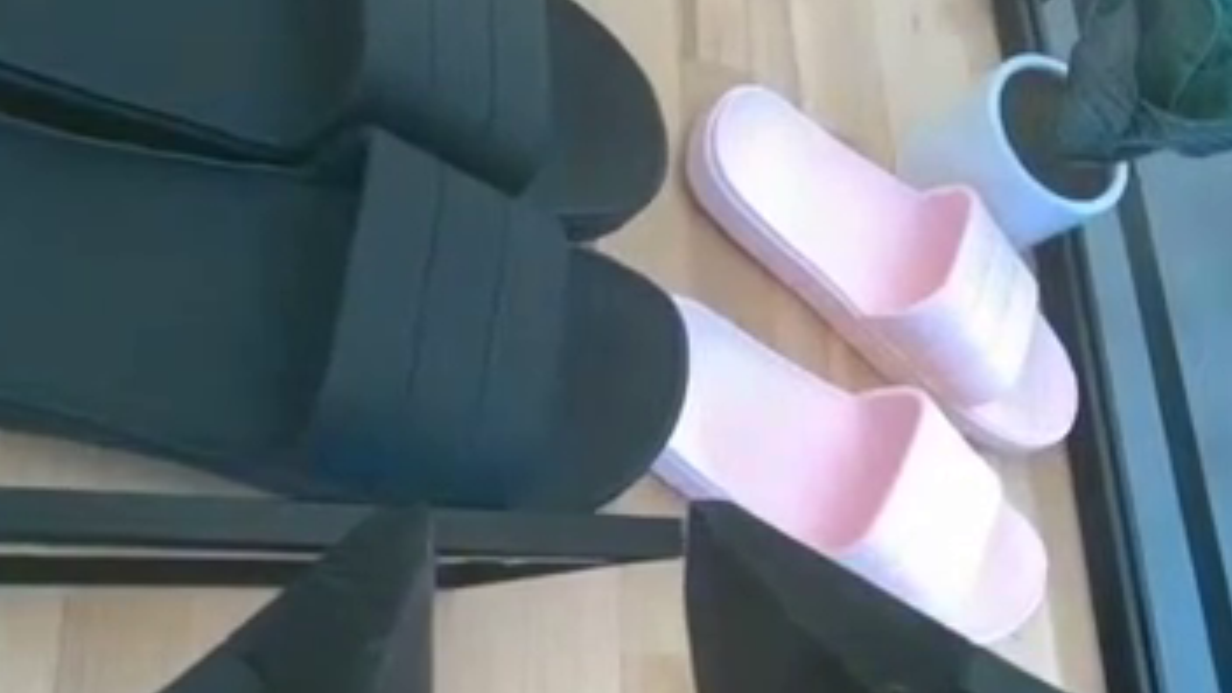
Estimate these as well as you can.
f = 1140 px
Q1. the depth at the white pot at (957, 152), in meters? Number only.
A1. 0.608

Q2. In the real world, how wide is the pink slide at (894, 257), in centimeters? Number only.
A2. 10.0

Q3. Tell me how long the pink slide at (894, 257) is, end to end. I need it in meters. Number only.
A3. 0.255

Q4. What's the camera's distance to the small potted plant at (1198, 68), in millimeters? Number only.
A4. 507

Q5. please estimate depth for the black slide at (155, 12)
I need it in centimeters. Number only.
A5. 31.4

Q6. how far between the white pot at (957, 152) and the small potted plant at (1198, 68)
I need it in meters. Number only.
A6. 0.122

